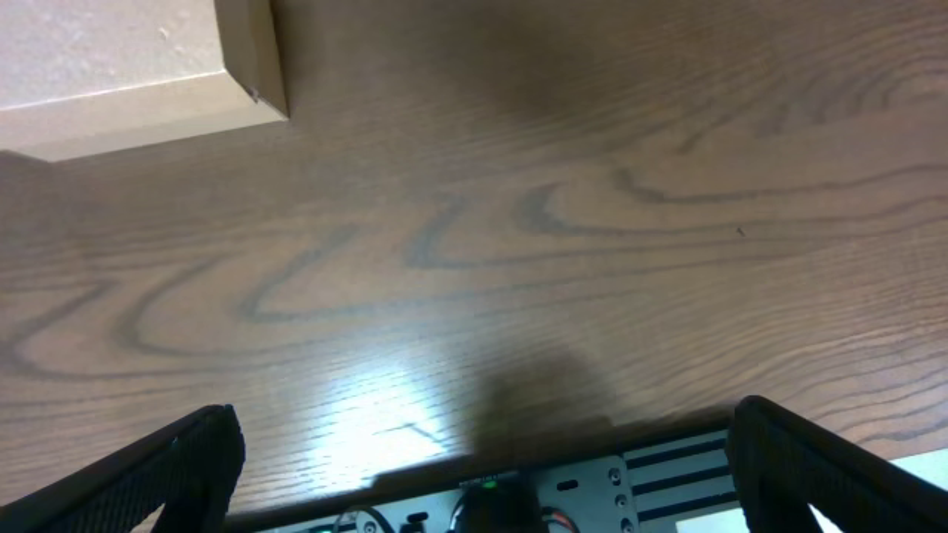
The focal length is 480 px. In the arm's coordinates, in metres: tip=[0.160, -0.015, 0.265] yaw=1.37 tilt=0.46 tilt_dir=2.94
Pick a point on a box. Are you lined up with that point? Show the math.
Box: pixel (134, 73)
Spot straight below the gripper: (470, 321)
Offset right in the picture ≈ -0.191 m
Offset up in the picture ≈ 0.148 m
Picture right, in the arm's axes = (cos(yaw), sin(yaw)) = (cos(1.37), sin(1.37)) = (0.199, 0.980)
Picture up, in the arm's axes = (-sin(yaw), cos(yaw)) = (-0.980, 0.199)
Move = offset right · picture right + offset up · picture up = -0.191 · (0.199, 0.980) + 0.148 · (-0.980, 0.199) = (-0.183, -0.158) m
Target = tip + move = (0.160, -0.015) + (-0.183, -0.158) = (-0.023, -0.173) m
Distance to move = √((-0.183)² + (-0.158)²) = 0.242 m
Lined up (within 0.02 m)? 0.242 ≥ 0.02, so no
